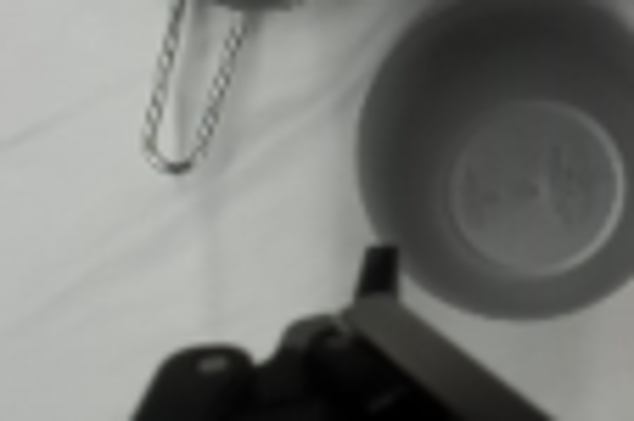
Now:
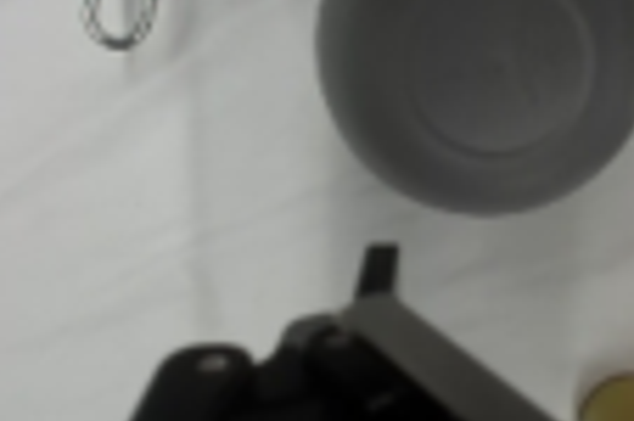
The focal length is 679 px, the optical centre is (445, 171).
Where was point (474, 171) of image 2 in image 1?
[508, 284]
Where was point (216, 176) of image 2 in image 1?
[258, 279]
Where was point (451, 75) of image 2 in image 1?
[487, 197]
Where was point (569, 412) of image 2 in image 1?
out of view
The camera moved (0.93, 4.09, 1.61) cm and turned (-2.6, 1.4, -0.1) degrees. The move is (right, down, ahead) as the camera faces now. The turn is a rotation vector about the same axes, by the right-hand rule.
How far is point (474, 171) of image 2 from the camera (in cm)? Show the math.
Same point in image 1: (508, 284)
Lens distortion: small
With the camera's turn undone = (508, 284) rotated by (2.6, -1.4, 0.1) degrees = (491, 252)
Disparity in y = 252 − 171 = 81 px
Pixels from centre = 252 − 171 = 81 px
Depth = (focal length × move down − pixels from centre × move ahead) ÷ disparity = (679 × 4.09 − 81 × 1.61) ÷ 81 = (2777.11 − 130.41) ÷ 81 = 2646.7 ÷ 81 = 32.7 cm
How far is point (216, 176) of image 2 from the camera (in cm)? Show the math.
Same point in image 1: (258, 279)
Lens distortion: small
With the camera's turn undone = (258, 279) rotated by (2.6, -1.4, 0.1) degrees = (241, 248)
Disparity in y = 248 − 176 = 72 px
Pixels from centre = 248 − 171 = 77 px
Depth = (focal length × move down − pixels from centre × move ahead) ÷ disparity = (679 × 4.09 − 77 × 1.61) ÷ 72 = (2777.11 − 123.97) ÷ 72 = 2653.14 ÷ 72 = 36.8 cm
